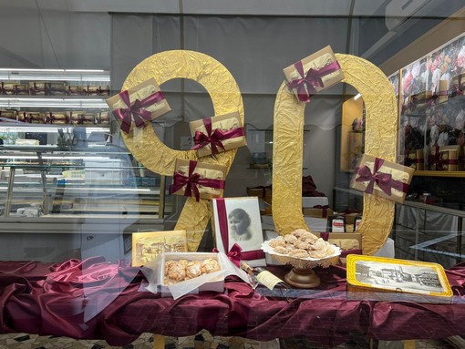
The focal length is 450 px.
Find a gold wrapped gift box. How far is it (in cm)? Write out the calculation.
Pixel: (141, 98)
Endpoints: (112, 111), (162, 96)
Size in the image = sqrt((162 - 112)^2 + (111 - 96)^2) = 52 px
True size ≈ 20.1 cm
Distance from the camera = focal length * true size / size in the image = 450 * 20.1 / 52 = 173.9 cm
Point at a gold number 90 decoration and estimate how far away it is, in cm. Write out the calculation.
Pixel: (283, 138)
Endpoints: (124, 88), (392, 159)
Size in the image = sqrt((392 - 124)^2 + (159 - 88)^2) = 277 px
True size ≈ 108.8 cm
Distance from the camera = focal length * true size / size in the image = 450 * 108.8 / 277 = 176.8 cm
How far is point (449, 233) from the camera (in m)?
1.956
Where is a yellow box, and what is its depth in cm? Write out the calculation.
Pixel: (397, 276)
Endpoints: (347, 270), (449, 283)
Size in the image = sqrt((449 - 347)^2 + (283 - 270)^2) = 103 px
True size ≈ 33.8 cm
Distance from the camera = focal length * true size / size in the image = 450 * 33.8 / 103 = 147.7 cm
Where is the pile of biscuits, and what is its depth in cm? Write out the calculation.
Pixel: (302, 245)
Endpoints: (268, 241), (334, 250)
Size in the image = sqrt((334 - 268)^2 + (250 - 241)^2) = 67 px
True size ≈ 22.2 cm
Distance from the camera = focal length * true size / size in the image = 450 * 22.2 / 67 = 149.1 cm
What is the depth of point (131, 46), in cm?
202.9
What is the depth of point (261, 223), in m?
1.732
